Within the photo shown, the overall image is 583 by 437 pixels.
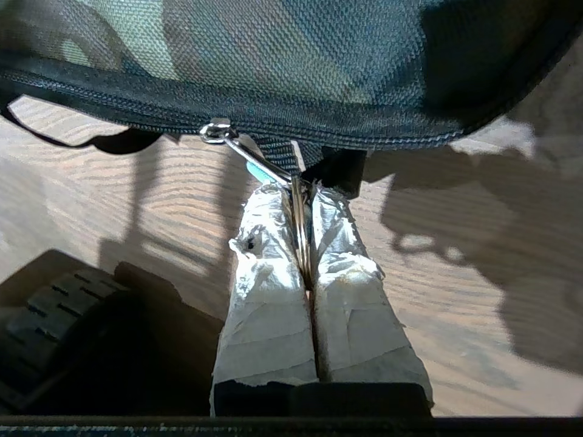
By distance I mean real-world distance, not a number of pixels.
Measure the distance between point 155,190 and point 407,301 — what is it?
0.761 ft

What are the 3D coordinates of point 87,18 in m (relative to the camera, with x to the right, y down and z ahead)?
(-0.059, -0.058, 0.110)

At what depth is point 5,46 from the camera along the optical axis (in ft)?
0.405

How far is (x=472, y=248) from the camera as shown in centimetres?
26.8

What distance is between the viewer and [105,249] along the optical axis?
1.330 feet

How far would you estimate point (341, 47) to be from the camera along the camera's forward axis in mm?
98

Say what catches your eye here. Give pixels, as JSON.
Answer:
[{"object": "zipper ring", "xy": [263, 162]}]

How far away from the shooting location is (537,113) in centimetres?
22.6

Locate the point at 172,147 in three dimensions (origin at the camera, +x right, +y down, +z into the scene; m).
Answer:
(-0.099, -0.059, 0.322)

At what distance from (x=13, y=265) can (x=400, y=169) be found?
49.9cm

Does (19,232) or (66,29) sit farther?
(19,232)

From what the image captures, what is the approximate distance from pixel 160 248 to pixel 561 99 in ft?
1.068

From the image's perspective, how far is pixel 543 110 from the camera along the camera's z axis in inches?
8.83

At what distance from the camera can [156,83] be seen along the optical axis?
115 mm

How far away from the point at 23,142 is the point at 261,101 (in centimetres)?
39.1

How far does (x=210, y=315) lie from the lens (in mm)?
383

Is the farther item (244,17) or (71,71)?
(71,71)

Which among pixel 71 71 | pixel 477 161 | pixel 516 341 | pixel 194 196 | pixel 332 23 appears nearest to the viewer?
pixel 332 23
